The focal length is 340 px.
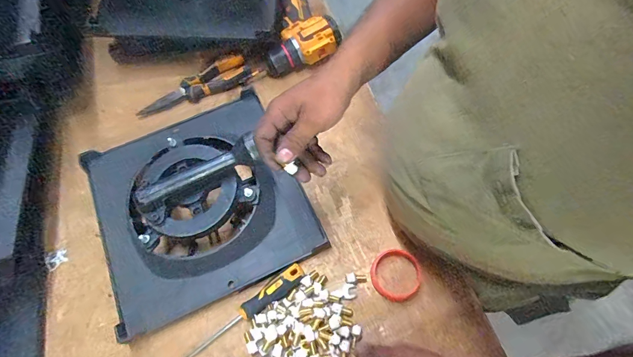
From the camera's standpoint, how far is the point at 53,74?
0.571 m

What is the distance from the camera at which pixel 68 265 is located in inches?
20.13

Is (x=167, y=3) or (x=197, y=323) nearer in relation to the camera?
(x=197, y=323)

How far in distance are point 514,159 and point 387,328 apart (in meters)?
0.327

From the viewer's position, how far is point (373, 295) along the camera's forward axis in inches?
18.82

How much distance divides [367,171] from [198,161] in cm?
25.9

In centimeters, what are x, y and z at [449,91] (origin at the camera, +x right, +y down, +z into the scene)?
(10.8, -7.0, 27.5)

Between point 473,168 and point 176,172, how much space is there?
39.9 centimetres

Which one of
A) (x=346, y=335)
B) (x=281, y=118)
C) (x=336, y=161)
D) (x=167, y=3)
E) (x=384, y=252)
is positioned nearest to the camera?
(x=281, y=118)

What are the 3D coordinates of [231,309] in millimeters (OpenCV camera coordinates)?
(-115, 179, 474)

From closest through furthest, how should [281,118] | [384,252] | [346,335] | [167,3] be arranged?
[281,118]
[346,335]
[384,252]
[167,3]

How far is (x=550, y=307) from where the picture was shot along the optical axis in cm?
45.6

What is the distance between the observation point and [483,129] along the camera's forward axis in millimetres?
237

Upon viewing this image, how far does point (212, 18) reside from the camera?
69.2cm

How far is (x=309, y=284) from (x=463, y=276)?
215mm

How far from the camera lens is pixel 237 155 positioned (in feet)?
1.509

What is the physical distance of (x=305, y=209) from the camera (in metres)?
0.514

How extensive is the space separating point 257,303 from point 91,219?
0.978 feet

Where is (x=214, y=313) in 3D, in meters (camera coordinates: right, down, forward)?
(-0.139, 0.186, 0.473)

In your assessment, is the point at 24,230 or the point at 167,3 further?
the point at 167,3

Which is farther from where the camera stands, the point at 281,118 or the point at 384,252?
the point at 384,252

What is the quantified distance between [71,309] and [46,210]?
0.156m

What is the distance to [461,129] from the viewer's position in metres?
0.261
